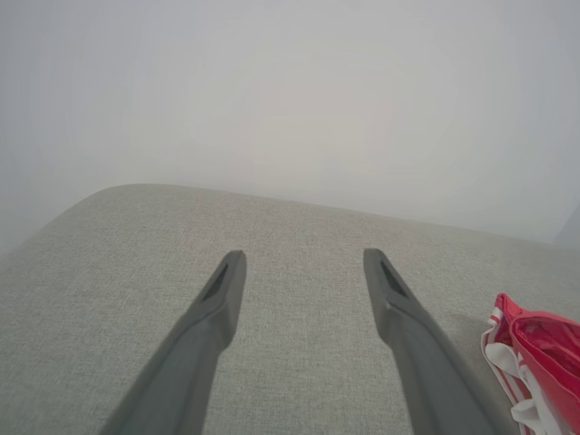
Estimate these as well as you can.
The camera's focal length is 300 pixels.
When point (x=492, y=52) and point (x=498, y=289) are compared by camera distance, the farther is point (x=492, y=52).
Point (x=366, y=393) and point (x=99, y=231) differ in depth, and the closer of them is point (x=366, y=393).
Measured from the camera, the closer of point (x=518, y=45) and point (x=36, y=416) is point (x=36, y=416).
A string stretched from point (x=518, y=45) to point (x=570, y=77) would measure 14.2 centimeters.
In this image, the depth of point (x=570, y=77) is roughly 51.7 centimeters.
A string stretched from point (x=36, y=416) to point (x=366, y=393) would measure 21.5 centimeters.
